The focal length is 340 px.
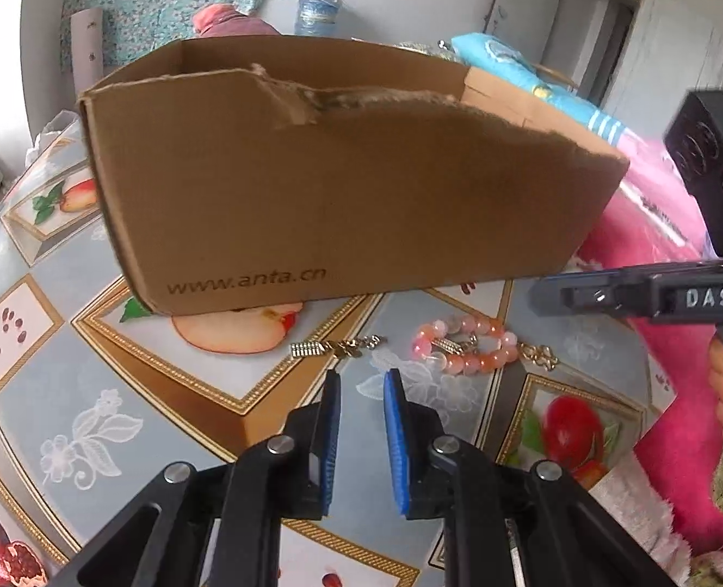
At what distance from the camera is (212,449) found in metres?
0.113

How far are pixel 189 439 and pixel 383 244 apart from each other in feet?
0.401

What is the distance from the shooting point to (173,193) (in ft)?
0.335

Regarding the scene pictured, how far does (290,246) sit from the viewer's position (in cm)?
14.0

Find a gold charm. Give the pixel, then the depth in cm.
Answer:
(539, 354), 18.0 cm

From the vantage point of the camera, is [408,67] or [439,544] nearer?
[439,544]

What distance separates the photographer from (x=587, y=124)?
20.65 inches

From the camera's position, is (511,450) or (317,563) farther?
(511,450)

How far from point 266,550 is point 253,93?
0.383 ft

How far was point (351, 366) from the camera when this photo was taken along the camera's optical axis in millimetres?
153

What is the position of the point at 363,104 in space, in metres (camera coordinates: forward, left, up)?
(0.099, -0.001, 0.063)

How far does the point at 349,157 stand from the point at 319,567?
0.150 meters

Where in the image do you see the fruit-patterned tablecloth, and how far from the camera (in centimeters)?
(85, 425), 10.0 centimeters

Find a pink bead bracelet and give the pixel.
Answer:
[465, 343]

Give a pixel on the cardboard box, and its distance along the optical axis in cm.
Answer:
[345, 197], 12.9 cm

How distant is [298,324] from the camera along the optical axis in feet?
0.535

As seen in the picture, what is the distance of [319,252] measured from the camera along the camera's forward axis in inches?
5.82

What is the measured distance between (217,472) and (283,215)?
3.72 inches

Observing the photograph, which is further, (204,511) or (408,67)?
(408,67)

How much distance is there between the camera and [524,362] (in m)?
0.173

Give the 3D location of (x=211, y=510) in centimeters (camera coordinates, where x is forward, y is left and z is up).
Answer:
(6.4, 3.7, -5.3)
